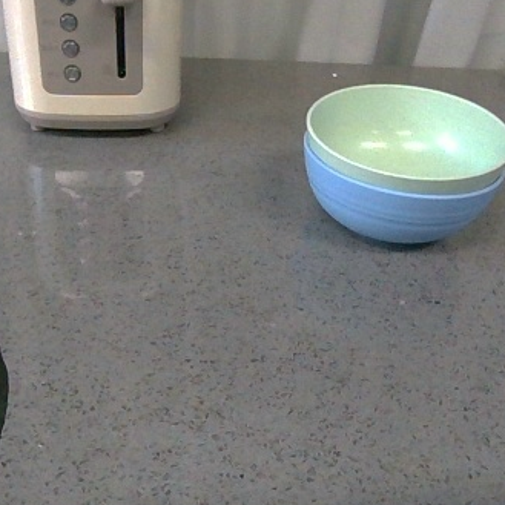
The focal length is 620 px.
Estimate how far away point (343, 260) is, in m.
0.405
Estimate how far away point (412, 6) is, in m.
0.772
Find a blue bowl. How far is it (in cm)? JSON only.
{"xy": [389, 215], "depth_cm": 38.5}
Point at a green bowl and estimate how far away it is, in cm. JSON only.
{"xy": [392, 137], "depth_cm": 48.1}
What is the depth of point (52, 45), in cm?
49.8
